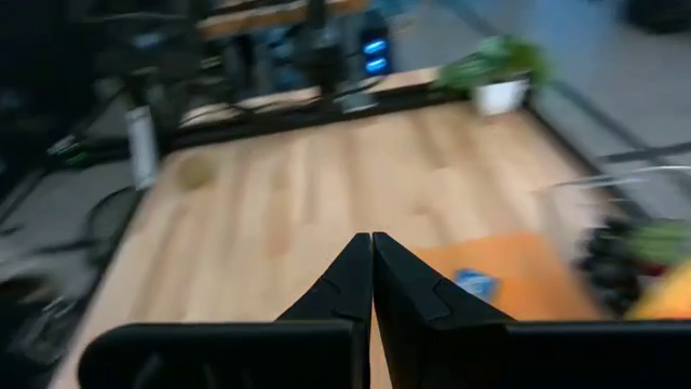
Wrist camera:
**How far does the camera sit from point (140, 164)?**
About 26.2 inches

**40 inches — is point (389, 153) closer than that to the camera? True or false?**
True

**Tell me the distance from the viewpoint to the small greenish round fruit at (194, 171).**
About 24.6 inches

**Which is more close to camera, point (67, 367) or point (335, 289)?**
Point (335, 289)

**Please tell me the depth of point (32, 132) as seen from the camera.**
About 26.7 inches

